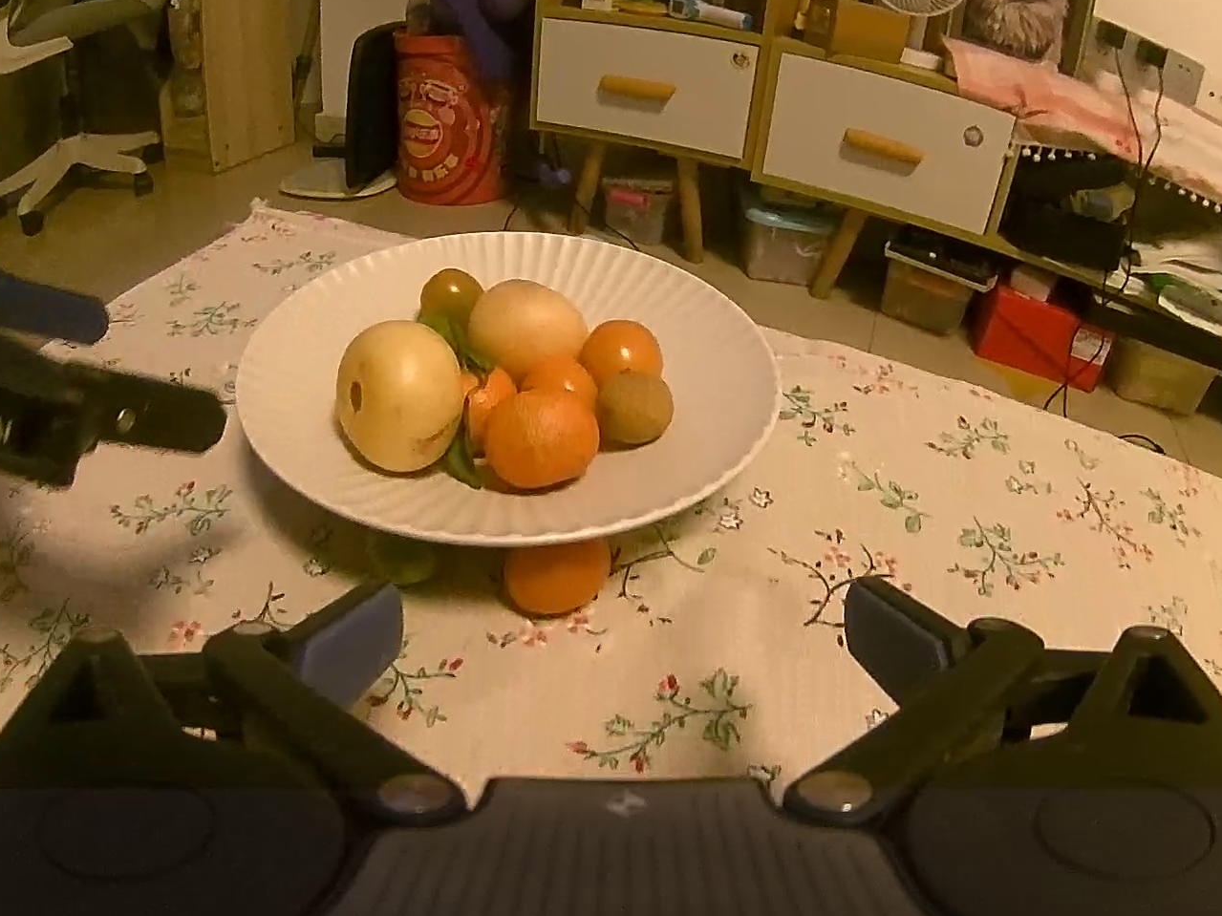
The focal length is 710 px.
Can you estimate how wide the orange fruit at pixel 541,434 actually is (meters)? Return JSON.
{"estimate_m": 0.038}
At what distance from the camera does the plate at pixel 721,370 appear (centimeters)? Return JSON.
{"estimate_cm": 29.5}
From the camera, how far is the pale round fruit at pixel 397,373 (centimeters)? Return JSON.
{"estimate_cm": 22.0}
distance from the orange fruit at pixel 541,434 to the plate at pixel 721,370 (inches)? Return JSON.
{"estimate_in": 3.9}
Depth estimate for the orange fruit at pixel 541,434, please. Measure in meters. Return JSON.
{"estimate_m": 0.228}
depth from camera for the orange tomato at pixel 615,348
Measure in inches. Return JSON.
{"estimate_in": 11.1}
